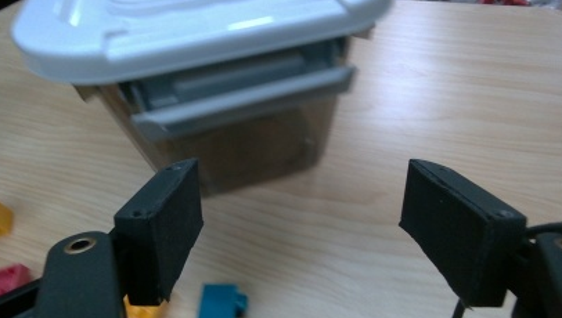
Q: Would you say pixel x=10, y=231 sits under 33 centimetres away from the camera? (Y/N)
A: Y
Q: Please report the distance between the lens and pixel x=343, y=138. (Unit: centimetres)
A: Pixel x=343, y=138 sits about 25.4 centimetres away.
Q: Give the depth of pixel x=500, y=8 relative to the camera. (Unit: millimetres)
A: Roughly 393 millimetres.
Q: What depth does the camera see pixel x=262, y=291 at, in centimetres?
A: Close to 17.7 centimetres.
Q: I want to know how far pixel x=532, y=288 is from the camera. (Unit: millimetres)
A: Estimated at 61 millimetres.
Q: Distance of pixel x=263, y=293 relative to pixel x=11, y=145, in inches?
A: Approximately 10.5 inches.
